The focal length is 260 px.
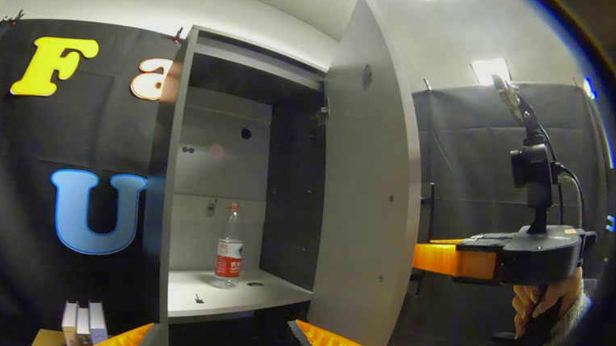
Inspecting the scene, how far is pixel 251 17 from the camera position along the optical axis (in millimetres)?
1393

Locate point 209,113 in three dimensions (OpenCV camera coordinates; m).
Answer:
(-0.289, -0.218, 0.743)

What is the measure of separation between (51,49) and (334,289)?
1.256 m

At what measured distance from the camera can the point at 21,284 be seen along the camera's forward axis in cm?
34.0

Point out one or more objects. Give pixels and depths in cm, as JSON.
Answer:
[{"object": "books", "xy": [84, 324], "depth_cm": 28.6}, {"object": "bottle", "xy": [230, 247], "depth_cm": 55.2}, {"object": "cabinet door", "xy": [368, 185], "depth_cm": 50.7}, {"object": "cabinet shelf", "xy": [226, 296], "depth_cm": 47.3}]

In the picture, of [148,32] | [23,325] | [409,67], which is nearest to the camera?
[23,325]

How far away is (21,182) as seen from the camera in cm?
41.1

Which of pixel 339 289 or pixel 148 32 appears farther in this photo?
pixel 148 32

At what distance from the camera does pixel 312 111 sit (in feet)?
2.345

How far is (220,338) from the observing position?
1.827 ft

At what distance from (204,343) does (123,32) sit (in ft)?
4.366

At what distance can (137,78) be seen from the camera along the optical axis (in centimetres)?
76.0

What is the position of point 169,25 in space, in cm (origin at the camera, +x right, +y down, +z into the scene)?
(-56.8, -84.3, 93.3)

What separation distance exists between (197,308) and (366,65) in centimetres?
66.6

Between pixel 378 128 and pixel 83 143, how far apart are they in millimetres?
838

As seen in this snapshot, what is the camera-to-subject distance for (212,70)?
0.580 m

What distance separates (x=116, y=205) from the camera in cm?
64.6

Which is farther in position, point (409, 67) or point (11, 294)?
point (409, 67)
